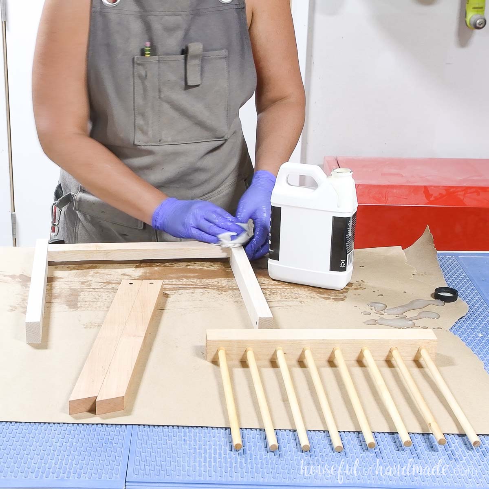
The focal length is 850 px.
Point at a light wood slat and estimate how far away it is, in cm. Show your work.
Location: (103, 349)
Edge pixels: (75, 413), (132, 280)
Size in pixels = √((132 - 75)² + (413 - 280)²) = 145 px
True size ≈ 23.5 cm
Distance from the camera = focal length × true size / size in pixels = 850 × 23.5 / 145 = 137.8 cm
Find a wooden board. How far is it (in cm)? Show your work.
Location: (318, 342)
Edge pixels: (205, 342), (436, 342)
Size in pixels = 436 - 205 = 231 px
True size ≈ 38.3 cm
Distance from the camera = focal length × true size / size in pixels = 850 × 38.3 / 231 = 140.9 cm
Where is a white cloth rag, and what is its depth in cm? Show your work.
Location: (239, 238)
Edge pixels: (219, 245), (254, 226)
Size in pixels = √((254 - 219)² + (245 - 226)²) = 40 px
True size ≈ 8.2 cm
Distance from the camera = focal length × true size / size in pixels = 850 × 8.2 / 40 = 174.2 cm
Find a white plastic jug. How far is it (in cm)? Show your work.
Location: (313, 227)
Edge pixels: (311, 285), (314, 164)
Size in pixels = √((314 - 311)² + (285 - 164)²) = 121 px
True size ≈ 22.6 cm
Distance from the camera = focal length × true size / size in pixels = 850 × 22.6 / 121 = 158.8 cm
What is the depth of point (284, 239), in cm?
162.0
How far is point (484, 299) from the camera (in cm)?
164.5
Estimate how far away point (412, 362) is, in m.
1.415
